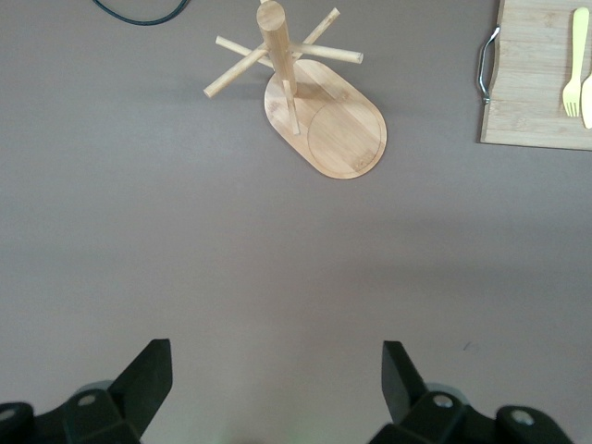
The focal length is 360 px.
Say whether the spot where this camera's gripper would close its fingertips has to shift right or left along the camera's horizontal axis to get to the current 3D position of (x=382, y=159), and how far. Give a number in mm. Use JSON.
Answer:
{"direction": "right", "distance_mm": 149}

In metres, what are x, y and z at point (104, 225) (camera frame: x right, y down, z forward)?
(-0.340, -0.001, 0.625)

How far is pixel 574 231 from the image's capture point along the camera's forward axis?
0.609m

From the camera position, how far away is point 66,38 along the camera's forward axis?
580 millimetres

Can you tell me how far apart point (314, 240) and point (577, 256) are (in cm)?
45.7

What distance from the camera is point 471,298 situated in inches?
24.81

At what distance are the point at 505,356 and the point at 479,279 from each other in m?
0.155

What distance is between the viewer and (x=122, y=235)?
62.7 cm

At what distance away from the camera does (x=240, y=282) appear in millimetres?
635

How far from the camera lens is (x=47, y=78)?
59.0cm

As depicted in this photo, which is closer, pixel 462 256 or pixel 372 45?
pixel 372 45

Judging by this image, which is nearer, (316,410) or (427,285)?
(427,285)

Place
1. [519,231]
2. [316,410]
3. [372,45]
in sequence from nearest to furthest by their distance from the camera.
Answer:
[372,45], [519,231], [316,410]

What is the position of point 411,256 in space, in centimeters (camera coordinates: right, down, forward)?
(19.4, 5.3, 62.1)

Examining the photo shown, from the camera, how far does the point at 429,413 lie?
0.326ft

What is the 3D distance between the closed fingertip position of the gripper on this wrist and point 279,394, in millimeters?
563

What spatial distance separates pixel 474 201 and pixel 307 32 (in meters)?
0.392

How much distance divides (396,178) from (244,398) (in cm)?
48.7

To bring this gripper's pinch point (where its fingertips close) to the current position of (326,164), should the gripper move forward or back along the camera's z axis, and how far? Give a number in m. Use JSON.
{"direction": "forward", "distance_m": 0.427}

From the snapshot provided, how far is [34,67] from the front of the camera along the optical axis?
0.588 meters

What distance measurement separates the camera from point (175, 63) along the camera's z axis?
1.910 ft

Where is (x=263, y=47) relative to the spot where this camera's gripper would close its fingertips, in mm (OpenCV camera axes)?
(-25, -237, 185)

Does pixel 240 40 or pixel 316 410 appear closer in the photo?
pixel 240 40

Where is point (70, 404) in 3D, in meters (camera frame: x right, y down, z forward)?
(-0.066, 0.052, 0.103)

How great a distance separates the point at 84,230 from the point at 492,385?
2.584 ft

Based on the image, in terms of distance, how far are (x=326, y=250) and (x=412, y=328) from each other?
0.212 m

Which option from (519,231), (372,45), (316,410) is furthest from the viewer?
(316,410)
